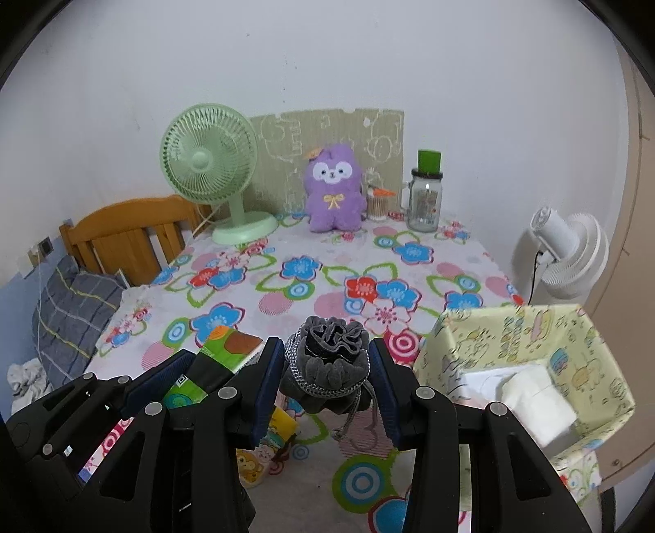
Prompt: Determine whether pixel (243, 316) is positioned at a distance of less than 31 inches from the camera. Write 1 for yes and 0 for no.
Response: 1

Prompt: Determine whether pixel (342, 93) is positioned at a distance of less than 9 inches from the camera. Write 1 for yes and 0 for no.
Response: 0

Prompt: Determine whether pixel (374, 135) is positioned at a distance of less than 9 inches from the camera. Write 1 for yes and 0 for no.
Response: 0

